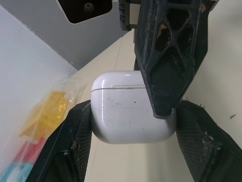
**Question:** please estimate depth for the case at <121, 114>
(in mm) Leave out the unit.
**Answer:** 81

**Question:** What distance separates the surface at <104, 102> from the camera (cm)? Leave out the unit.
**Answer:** 8.4

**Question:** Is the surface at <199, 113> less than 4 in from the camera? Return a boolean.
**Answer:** true

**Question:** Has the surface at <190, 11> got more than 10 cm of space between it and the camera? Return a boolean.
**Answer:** false

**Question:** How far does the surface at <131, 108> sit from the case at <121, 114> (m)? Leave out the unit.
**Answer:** 0.006

